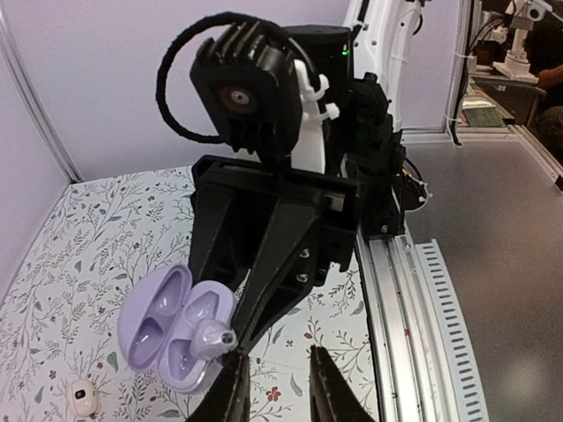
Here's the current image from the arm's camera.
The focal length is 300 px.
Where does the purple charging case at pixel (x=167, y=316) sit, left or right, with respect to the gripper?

left

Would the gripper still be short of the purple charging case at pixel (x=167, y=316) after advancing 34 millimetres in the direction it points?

No

